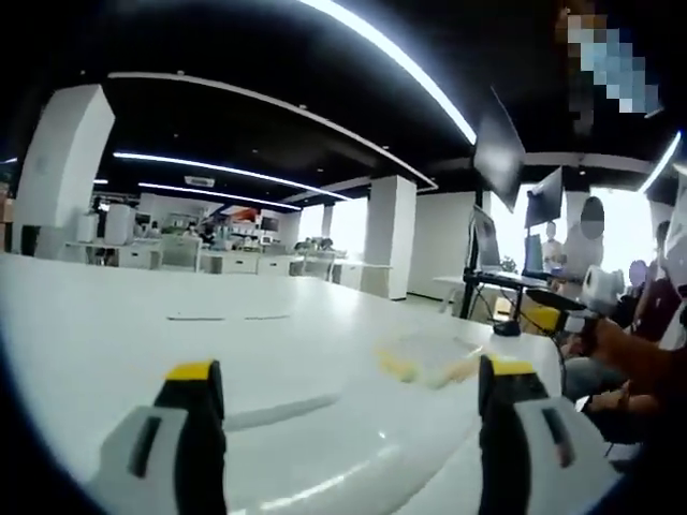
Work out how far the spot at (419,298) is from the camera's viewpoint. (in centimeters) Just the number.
492.7
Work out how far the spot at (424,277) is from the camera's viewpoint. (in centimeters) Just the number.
500.8
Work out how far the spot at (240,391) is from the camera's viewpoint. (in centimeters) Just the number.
20.8
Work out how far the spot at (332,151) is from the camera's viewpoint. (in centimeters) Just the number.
389.2
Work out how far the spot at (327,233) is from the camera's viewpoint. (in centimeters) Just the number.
612.1
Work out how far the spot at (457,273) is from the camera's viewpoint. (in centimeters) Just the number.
445.6
